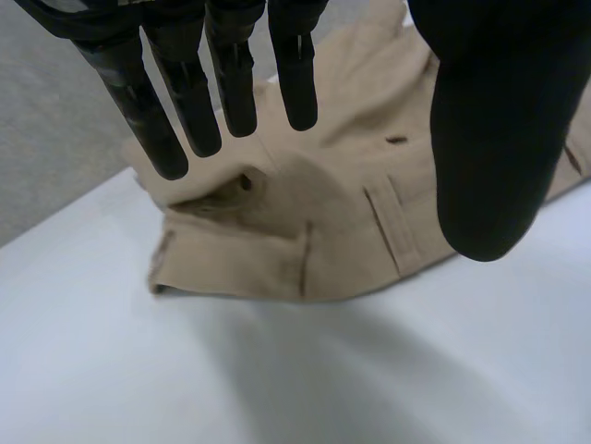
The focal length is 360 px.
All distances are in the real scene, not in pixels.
Q1. What's the length of the vector from the spot at pixel (x=393, y=302) to the spot at pixel (x=523, y=396)? A rough figure will do. Use a full sentence.
A1. The distance of the spot at pixel (x=393, y=302) from the spot at pixel (x=523, y=396) is about 10 cm.

Q2. How far is it from the spot at pixel (x=133, y=362) over to the spot at pixel (x=428, y=423)? A rough figure will do. Use a full sentence.
A2. The real-world distance between the spot at pixel (x=133, y=362) and the spot at pixel (x=428, y=423) is approximately 25 cm.

Q3. Compute the depth of the spot at pixel (x=523, y=396) in camera coordinates. A rough figure will do. Use a full sentence.
A3. The z-distance from the camera to the spot at pixel (x=523, y=396) is 21 cm.

Q4. Kindly provide the distance between the spot at pixel (x=87, y=99) and the spot at pixel (x=110, y=120). A rough figure will do. Use a full sentence.
A4. The spot at pixel (x=87, y=99) and the spot at pixel (x=110, y=120) sit about 4 cm from each other.

Q5. I need to know: is the spot at pixel (x=110, y=120) nearer the camera than the spot at pixel (x=479, y=391) is? True or false?
A5. False

Q6. Can you tell how far the spot at pixel (x=393, y=302) is from the camera? A rough figure will do. Use a full sentence.
A6. From the lens, the spot at pixel (x=393, y=302) is about 28 cm away.

